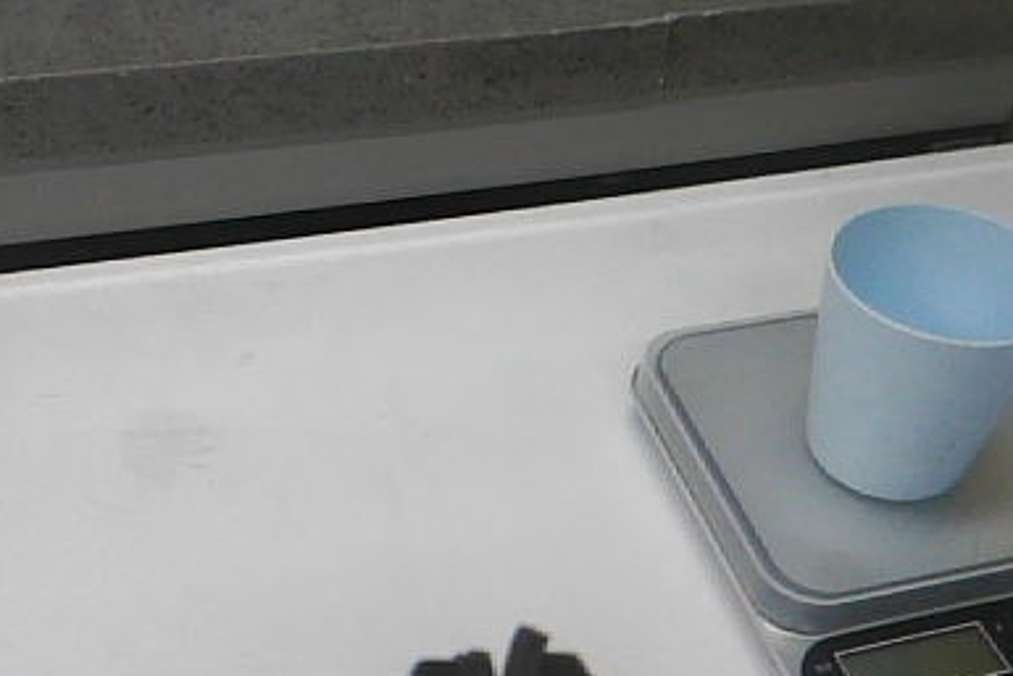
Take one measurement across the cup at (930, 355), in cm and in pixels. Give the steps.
Real size ≈ 9.9 cm
Endpoints: (899, 497), (963, 212)
Size in the image = √((963 − 899)² + (497 − 212)²) = 292 px
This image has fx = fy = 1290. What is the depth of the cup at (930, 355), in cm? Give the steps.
Depth = focal length × real size ÷ size in the image = 1290 × 9.9 ÷ 292 = 43.7 cm
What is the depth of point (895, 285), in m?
0.46
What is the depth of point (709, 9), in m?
0.60
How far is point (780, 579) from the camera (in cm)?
43.1
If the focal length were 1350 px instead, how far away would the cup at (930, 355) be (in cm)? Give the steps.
Depth = focal length × real size ÷ size in the image = 1350 × 9.9 ÷ 292 = 45.8 cm
